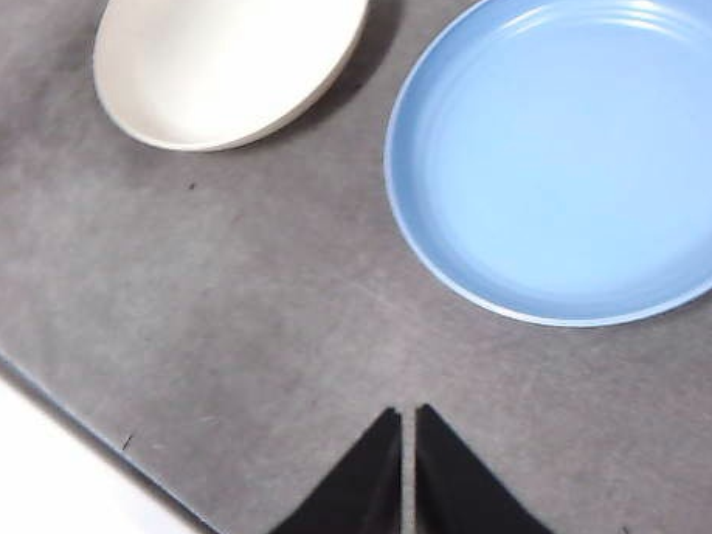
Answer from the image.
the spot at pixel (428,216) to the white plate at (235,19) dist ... 8.4 inches.
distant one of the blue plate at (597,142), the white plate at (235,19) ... The white plate.
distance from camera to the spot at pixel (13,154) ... 20.6 inches.
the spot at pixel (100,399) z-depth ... 16.6 inches.
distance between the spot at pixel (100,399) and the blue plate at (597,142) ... 12.4 inches.
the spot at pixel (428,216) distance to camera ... 14.5 inches.
